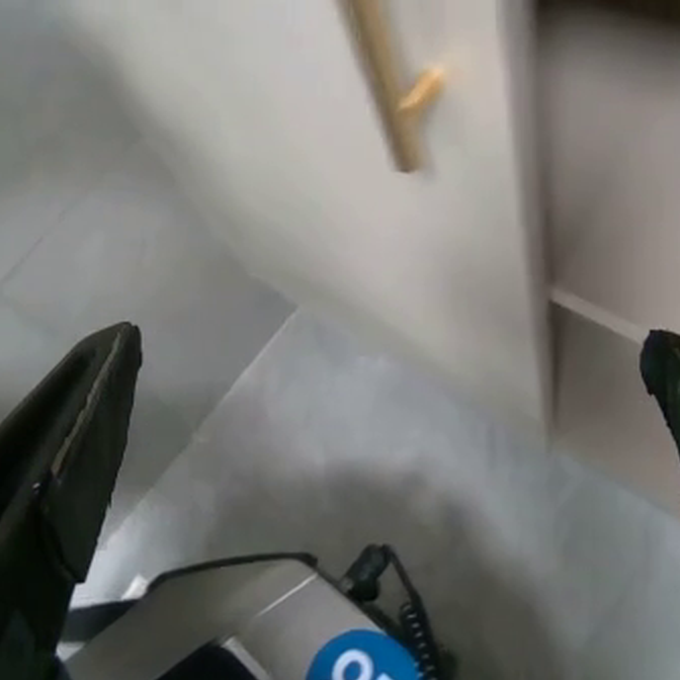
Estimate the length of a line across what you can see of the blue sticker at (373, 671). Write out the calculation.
Real size ≈ 9.0 cm
Endpoints: (308, 671), (417, 671)
Size in pixels = 417 - 308 = 109 px
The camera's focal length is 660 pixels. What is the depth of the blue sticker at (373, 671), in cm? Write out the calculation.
Depth = focal length × real size / size in pixels = 660 × 9.0 / 109 = 54.5 cm
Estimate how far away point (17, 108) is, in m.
0.60
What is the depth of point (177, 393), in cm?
94.6
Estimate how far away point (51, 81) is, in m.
0.61
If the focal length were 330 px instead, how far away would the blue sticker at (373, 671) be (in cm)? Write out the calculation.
Depth = focal length × real size / size in pixels = 330 × 9.0 / 109 = 27.2 cm
